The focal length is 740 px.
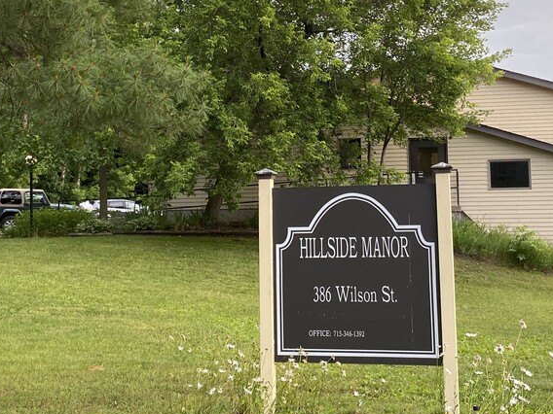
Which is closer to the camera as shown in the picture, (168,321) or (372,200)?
(372,200)

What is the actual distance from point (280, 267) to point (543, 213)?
1769 centimetres

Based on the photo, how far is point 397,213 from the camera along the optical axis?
4620mm

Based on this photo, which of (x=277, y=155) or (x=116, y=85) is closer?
(x=116, y=85)

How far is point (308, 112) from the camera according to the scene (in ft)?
57.0

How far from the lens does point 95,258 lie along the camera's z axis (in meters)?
16.1

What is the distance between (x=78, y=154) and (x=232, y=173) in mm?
12587

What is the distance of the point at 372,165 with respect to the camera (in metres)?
18.4

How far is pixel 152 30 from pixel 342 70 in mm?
4711

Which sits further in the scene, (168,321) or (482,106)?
(482,106)

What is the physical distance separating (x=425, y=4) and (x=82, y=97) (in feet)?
48.4

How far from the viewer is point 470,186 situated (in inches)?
841

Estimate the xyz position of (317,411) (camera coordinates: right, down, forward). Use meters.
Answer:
(0.28, 1.37, 5.08)

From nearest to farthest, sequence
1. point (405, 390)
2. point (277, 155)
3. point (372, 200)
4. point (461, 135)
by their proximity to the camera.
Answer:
point (372, 200) < point (405, 390) < point (277, 155) < point (461, 135)

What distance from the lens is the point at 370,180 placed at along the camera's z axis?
56.7ft

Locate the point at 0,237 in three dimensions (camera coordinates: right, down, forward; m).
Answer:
(-7.32, 0.79, 19.75)

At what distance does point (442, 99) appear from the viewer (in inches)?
709

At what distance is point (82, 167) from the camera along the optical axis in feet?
115

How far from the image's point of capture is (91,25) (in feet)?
18.5

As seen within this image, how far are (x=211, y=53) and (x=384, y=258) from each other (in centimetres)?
1262

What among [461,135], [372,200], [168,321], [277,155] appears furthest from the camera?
[461,135]

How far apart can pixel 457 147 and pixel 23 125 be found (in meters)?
16.8

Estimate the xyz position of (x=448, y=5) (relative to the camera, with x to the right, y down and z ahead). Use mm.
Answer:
(4392, -5161, 18395)
